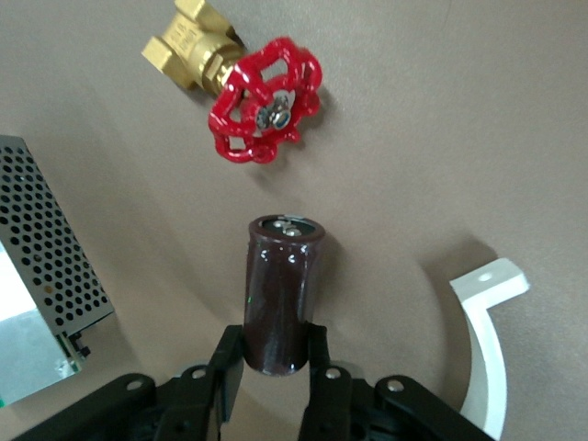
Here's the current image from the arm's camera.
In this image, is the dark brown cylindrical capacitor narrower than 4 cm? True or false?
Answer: True.
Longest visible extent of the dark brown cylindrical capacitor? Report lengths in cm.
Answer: About 6.7 cm, I think.
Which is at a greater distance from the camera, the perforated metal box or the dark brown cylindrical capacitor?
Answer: The perforated metal box, it's more distant.
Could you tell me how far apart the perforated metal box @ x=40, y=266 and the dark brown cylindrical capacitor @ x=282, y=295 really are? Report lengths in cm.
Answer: About 12.0 cm.
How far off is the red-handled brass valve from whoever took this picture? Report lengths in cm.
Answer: 12.9 cm from the camera.
